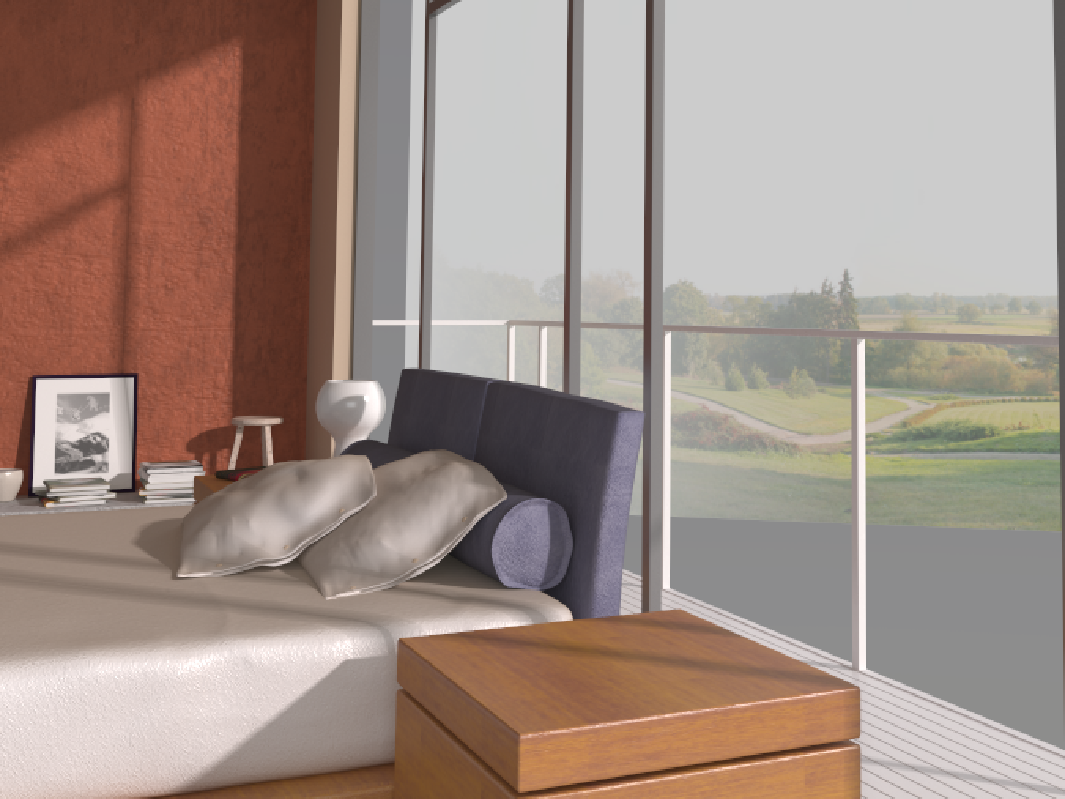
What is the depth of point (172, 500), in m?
6.401
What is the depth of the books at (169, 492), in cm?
639.5
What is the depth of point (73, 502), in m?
6.236
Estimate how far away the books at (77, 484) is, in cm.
625.9
